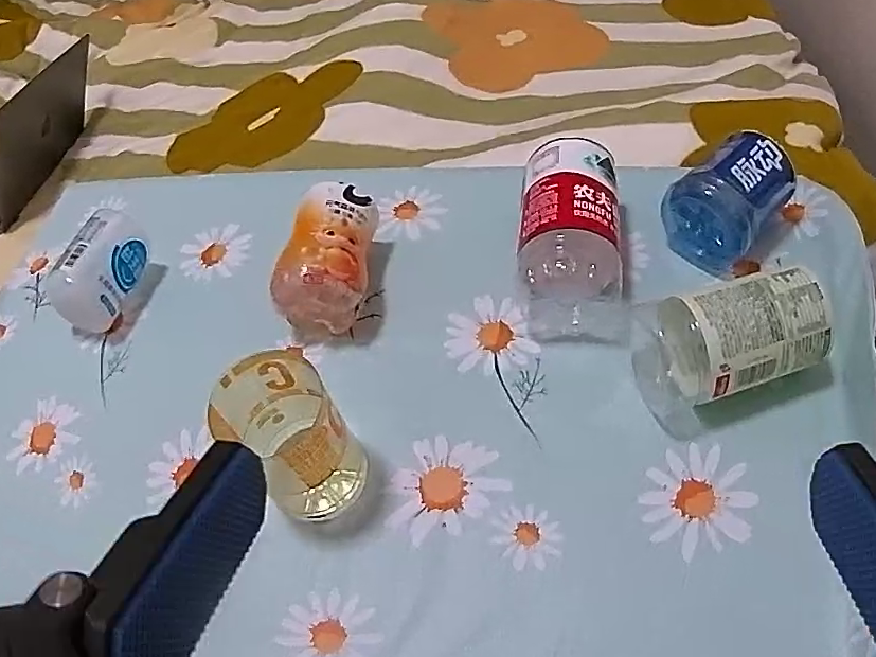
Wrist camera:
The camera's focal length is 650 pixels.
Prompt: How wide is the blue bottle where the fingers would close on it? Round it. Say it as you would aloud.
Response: Six centimetres.

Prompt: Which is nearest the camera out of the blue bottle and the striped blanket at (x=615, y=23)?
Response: The blue bottle.

